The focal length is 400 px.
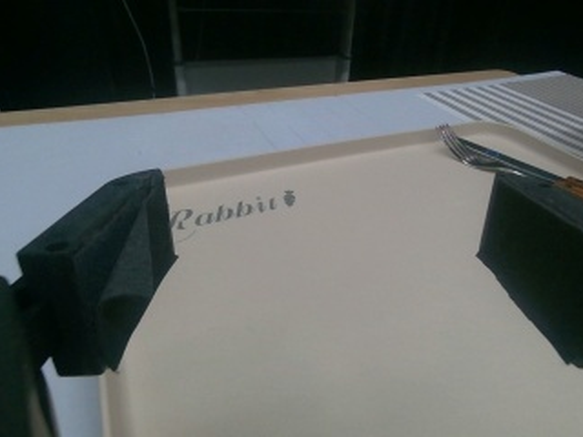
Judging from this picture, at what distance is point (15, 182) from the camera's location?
0.291 m

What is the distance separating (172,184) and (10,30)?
156.6cm

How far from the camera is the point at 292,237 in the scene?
0.246 metres

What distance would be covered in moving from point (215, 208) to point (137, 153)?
0.367 ft

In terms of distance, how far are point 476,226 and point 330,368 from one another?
0.153 m

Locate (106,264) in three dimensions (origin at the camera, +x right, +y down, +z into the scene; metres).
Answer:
(-0.034, 0.008, 0.074)

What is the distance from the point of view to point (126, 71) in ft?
5.116

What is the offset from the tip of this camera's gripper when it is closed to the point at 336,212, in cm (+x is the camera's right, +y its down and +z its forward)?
(2.1, 0.0, 16.1)

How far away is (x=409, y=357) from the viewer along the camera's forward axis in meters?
0.180

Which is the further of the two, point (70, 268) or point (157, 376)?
point (157, 376)

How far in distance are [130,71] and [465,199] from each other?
158.2cm

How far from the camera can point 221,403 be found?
0.161m

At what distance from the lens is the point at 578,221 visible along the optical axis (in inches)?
2.89

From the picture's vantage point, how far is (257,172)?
1.004 ft

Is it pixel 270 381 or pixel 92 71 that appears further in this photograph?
pixel 92 71

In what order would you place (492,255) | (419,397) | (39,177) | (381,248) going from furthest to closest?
(39,177), (381,248), (419,397), (492,255)

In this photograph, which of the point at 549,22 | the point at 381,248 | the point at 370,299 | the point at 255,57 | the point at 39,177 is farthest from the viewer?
the point at 255,57

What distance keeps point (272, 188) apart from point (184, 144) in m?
0.108

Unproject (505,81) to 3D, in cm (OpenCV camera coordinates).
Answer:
(30.8, -19.8, 55.1)

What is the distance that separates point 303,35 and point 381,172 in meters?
1.585

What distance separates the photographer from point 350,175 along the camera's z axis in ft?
1.015

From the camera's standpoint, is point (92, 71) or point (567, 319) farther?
point (92, 71)

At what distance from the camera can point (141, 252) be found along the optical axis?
0.276 feet

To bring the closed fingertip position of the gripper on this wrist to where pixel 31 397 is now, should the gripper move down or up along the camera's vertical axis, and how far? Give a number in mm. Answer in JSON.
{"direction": "down", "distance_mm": 26}

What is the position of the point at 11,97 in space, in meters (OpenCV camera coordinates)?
(-1.045, -0.454, 1.520)

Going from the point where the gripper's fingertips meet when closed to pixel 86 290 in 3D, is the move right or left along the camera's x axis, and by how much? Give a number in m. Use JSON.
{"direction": "left", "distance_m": 0.044}

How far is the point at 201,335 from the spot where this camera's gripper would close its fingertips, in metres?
0.112
